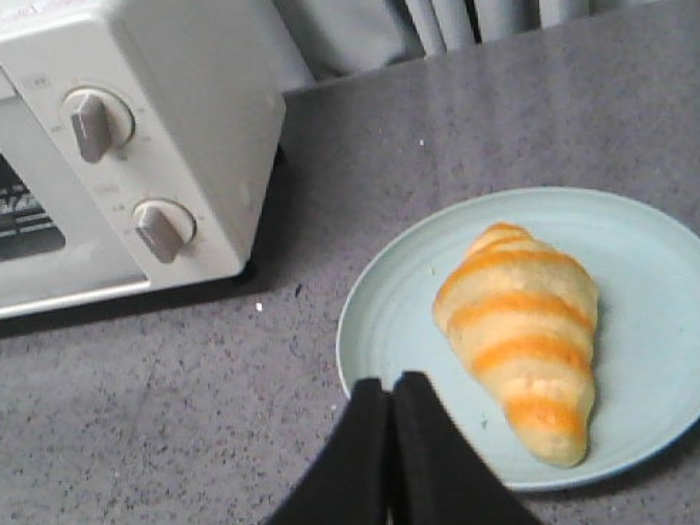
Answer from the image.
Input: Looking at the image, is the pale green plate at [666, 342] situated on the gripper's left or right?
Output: Right
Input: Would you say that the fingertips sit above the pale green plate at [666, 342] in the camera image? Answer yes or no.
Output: No
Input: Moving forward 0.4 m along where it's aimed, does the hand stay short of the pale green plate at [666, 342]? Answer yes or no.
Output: No
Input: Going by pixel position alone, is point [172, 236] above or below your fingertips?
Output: Above
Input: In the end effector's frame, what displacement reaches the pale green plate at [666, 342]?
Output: Right: 0.138 m / down: 0.100 m / forward: 0.209 m
